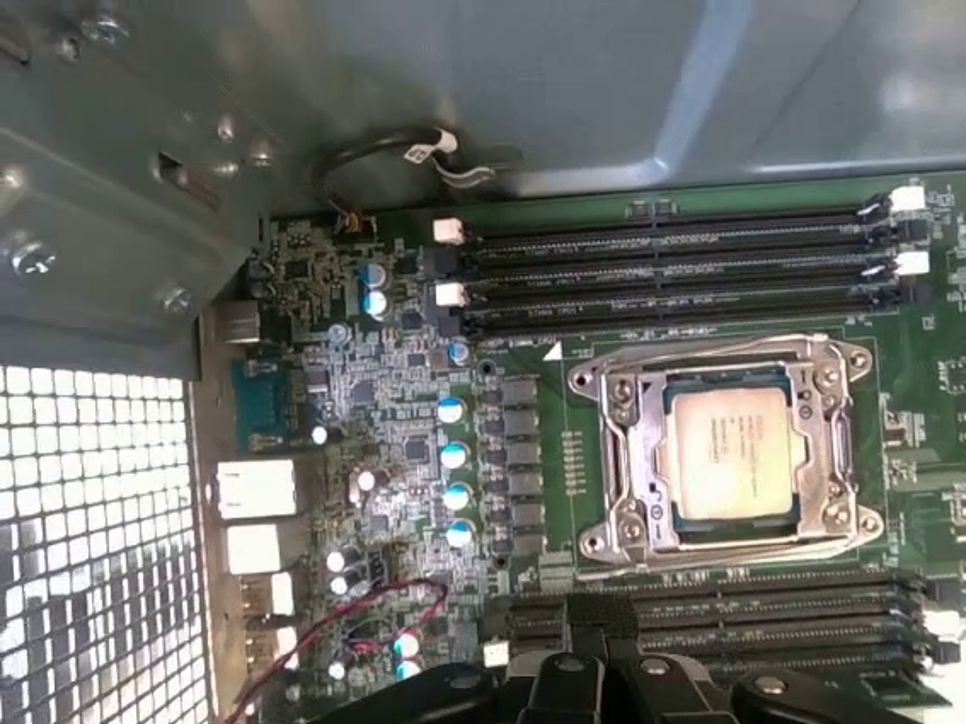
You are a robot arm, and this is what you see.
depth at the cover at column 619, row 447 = 224 millimeters
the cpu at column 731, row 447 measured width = 47 millimeters
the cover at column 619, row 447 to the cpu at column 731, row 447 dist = 37 millimeters
